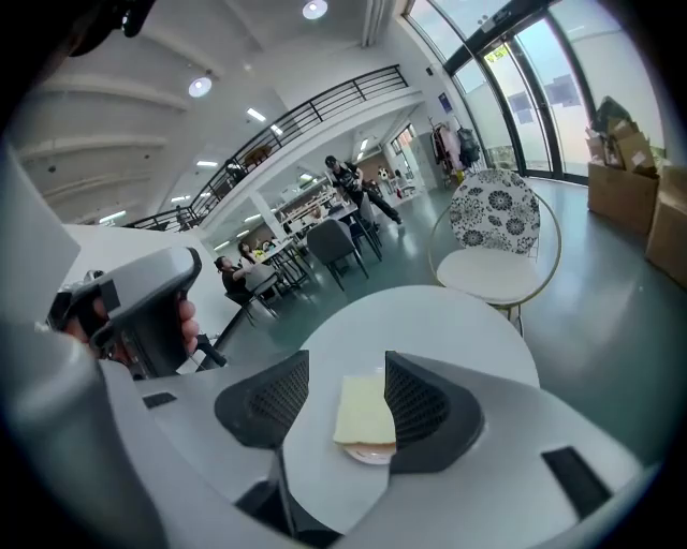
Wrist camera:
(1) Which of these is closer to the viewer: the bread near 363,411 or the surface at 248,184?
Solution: the bread near 363,411
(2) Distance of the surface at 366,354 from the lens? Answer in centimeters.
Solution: 31.9 cm
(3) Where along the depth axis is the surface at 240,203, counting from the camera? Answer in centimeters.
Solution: 392.7 cm
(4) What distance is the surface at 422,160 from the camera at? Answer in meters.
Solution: 3.934 m
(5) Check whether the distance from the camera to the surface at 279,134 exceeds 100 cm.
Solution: yep
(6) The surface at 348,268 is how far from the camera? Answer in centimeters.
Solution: 234.3 cm
